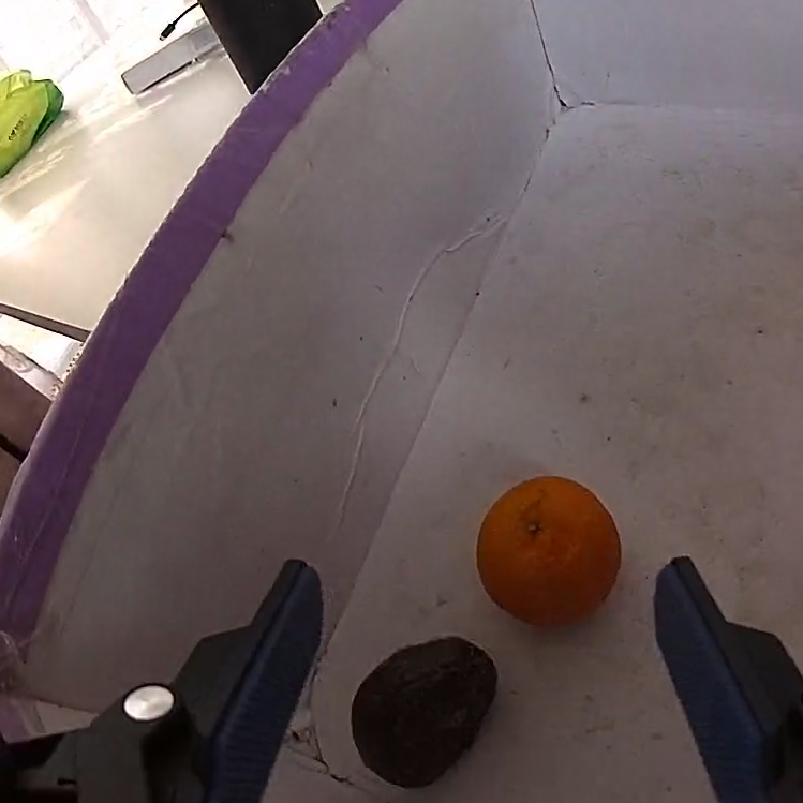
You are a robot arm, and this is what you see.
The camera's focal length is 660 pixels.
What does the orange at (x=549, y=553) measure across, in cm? ~3.6 centimetres
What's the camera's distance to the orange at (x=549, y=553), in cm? ~15.7 centimetres
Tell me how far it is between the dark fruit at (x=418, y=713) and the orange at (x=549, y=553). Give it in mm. ~51 millimetres
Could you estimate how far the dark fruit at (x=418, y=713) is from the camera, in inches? ~5.8 inches
